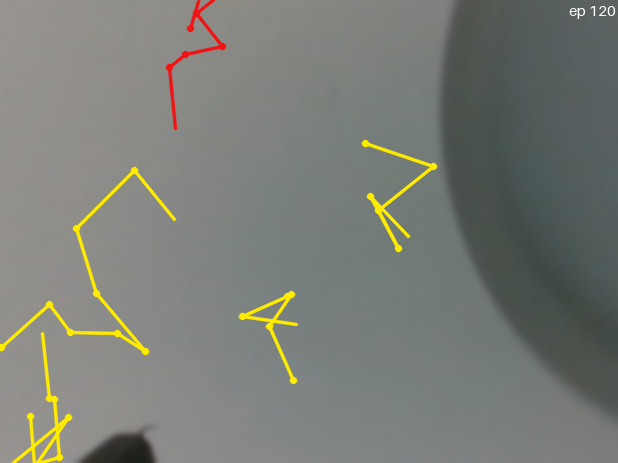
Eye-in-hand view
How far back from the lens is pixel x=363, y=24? About 0.247 m.
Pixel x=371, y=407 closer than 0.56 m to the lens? Yes.
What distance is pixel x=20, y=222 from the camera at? About 0.266 m.
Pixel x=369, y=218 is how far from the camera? About 0.252 m.
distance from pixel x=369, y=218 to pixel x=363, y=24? About 0.054 m.
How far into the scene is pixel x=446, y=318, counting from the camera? About 0.251 m.
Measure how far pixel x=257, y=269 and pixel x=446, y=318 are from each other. About 0.056 m.
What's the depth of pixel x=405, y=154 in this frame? About 0.249 m.
